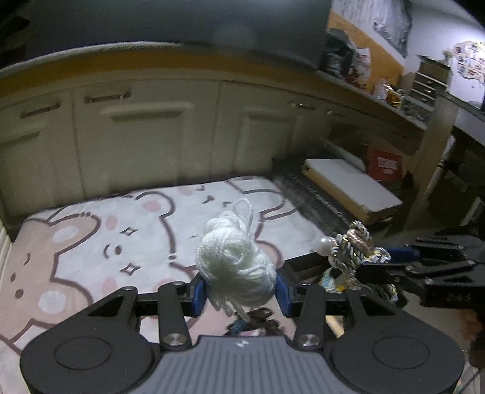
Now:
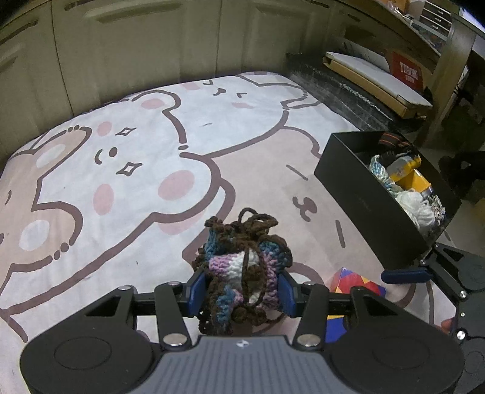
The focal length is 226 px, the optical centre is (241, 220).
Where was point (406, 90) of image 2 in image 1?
[375, 193]
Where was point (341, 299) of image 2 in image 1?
on the gripper
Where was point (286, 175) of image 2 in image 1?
hidden
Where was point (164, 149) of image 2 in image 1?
[157, 256]
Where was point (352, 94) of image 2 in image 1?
[323, 204]
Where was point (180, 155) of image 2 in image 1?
[169, 264]
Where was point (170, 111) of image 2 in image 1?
[165, 218]
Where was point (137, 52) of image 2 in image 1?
[143, 154]
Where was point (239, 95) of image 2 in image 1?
[224, 204]
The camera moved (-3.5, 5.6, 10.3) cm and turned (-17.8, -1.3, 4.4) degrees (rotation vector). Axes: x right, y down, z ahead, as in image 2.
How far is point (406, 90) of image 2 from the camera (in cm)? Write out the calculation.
Same point in image 1: (375, 193)
Lens distortion: too large to triangulate
Depth by eye ≈ 36.0 cm
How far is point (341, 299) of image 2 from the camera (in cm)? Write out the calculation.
Same point in image 1: it moves with the camera, so can't triangulate
Depth by eye ≈ 9.1 cm
